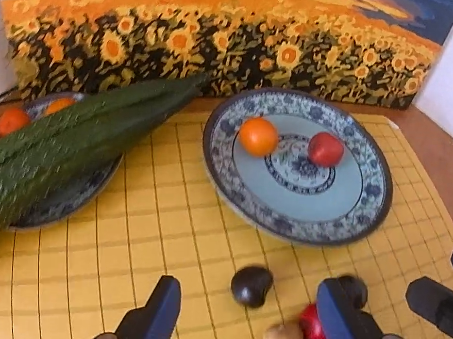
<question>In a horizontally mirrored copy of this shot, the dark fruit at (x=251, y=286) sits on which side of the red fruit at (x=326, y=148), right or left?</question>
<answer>right</answer>
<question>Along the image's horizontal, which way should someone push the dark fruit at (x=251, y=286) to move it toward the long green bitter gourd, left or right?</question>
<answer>left</answer>
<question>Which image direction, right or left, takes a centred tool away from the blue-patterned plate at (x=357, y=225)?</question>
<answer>left</answer>
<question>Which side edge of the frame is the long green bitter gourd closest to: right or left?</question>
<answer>left</answer>
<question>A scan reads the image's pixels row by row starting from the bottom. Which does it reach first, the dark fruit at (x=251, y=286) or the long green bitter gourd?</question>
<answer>the dark fruit</answer>
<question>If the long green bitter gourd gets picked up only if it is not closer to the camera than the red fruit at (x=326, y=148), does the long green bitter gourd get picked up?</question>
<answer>no</answer>
